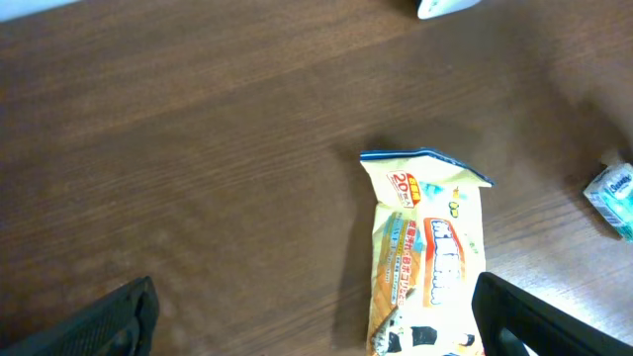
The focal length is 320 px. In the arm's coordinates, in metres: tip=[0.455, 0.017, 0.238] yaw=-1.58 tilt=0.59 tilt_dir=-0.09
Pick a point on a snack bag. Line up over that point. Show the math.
Snack bag: pixel (429, 261)
Where the gripper would land: (302, 241)
Error right in the image ~ 0.115 m
Error up in the image ~ -0.014 m
Image right, in the arm's axes = (cos(yaw), sin(yaw)) = (cos(-1.58), sin(-1.58)) = (-0.009, -1.000)
Image up, in the arm's axes = (-sin(yaw), cos(yaw)) = (1.000, -0.009)
Move = error right * image right + error up * image up = 0.115 * (-0.009, -1.000) + (-0.014) * (1.000, -0.009) = (-0.015, -0.115) m
New position = tip + move = (0.455, 0.017) + (-0.015, -0.115) = (0.440, -0.098) m
Distance to move = sqrt((-0.015)**2 + (-0.115)**2) = 0.116 m
Lined up to begin with (within 0.02 m)? 0.116 >= 0.02, so no
